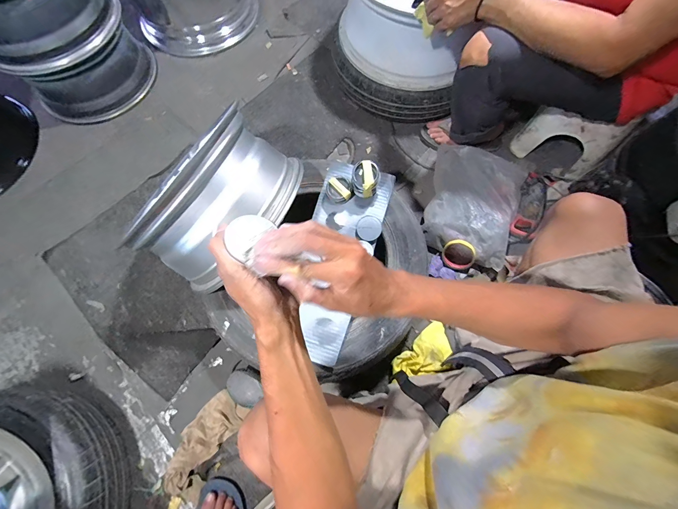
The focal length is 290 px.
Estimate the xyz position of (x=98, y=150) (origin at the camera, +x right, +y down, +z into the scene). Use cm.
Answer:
(-77.6, -33.4, 95.0)

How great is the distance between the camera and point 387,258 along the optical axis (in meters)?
0.71

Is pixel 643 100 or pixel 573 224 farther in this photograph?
pixel 643 100

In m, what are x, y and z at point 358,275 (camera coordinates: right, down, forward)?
(0.019, 0.021, 0.287)

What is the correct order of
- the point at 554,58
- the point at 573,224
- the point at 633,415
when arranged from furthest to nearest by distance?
the point at 554,58, the point at 573,224, the point at 633,415

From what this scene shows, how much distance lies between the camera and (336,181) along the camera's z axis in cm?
70.1

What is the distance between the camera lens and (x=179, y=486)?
666 millimetres

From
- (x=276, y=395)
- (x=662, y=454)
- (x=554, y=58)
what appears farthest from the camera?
(x=554, y=58)

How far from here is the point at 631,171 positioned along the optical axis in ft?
2.54

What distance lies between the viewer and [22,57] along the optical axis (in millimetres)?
853

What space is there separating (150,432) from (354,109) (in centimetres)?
110.8

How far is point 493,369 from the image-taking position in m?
0.43

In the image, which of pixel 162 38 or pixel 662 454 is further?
pixel 162 38

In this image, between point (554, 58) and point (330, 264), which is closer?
point (330, 264)

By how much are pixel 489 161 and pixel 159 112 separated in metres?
1.07

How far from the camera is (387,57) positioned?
819mm

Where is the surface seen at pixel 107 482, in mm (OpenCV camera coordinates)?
(-485, 475, 615)

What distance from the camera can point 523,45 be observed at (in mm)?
543

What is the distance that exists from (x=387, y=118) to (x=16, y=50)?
1.10 metres

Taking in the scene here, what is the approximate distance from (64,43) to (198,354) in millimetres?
1015

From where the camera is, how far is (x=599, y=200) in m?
0.46

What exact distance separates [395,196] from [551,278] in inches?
14.65

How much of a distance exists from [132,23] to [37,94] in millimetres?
422
